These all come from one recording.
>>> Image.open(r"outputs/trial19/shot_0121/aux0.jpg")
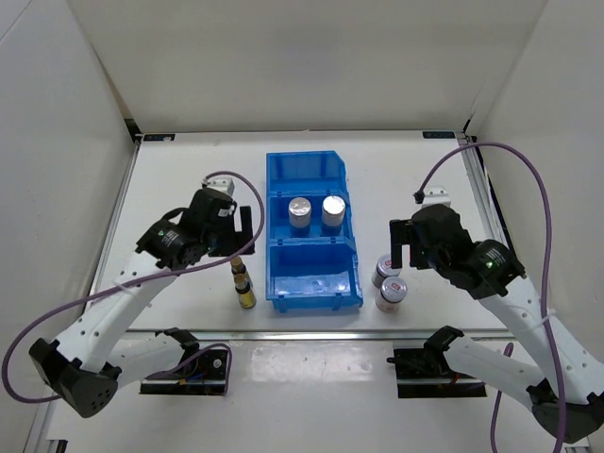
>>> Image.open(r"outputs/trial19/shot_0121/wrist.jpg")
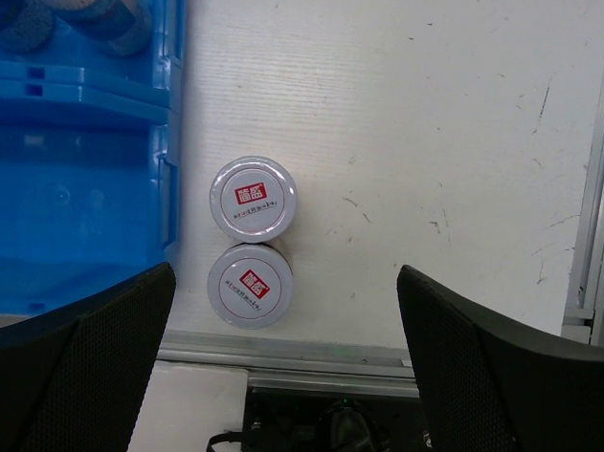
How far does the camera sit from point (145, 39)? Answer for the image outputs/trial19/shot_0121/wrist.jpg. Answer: ~325 mm
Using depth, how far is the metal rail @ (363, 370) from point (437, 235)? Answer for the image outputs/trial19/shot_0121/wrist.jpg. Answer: ~155 mm
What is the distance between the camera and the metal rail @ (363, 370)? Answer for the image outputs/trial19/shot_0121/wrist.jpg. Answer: ~379 mm
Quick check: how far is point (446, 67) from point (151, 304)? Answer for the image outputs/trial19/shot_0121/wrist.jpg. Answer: ~341 mm
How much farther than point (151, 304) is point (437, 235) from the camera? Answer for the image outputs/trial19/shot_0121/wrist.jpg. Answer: ~239 mm
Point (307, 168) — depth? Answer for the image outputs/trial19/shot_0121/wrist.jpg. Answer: ~354 mm
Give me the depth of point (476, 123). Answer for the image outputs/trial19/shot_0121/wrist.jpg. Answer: ~357 mm
